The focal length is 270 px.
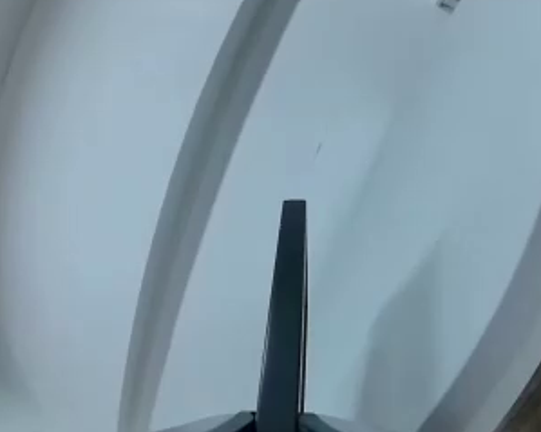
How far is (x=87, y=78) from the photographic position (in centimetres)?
123.7

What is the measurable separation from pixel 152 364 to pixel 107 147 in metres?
1.12

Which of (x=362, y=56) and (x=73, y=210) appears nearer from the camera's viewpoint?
(x=362, y=56)

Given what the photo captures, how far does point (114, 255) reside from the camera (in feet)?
3.95

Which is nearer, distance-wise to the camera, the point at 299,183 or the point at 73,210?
the point at 299,183

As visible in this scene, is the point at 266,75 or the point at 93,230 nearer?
the point at 266,75

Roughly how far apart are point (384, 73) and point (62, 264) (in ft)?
5.87

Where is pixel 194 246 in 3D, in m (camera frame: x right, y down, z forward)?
(-0.334, 0.127, 1.178)

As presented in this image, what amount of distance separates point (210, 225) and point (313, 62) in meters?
0.77

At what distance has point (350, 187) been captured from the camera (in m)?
0.99

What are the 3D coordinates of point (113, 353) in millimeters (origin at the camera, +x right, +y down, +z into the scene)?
(-878, 706, 1250)

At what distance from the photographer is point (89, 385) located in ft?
4.40

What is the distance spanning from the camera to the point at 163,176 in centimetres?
111.3

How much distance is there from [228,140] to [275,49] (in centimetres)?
42.6

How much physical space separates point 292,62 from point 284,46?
0.265 feet

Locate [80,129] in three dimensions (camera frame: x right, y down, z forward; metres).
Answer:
(-0.937, -0.473, 1.249)

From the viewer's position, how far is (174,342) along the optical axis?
48.70 inches

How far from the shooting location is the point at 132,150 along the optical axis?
1.16 m

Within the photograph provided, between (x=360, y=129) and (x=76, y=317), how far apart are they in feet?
5.61

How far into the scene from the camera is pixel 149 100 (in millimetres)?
1129

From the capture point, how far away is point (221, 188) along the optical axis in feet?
3.73
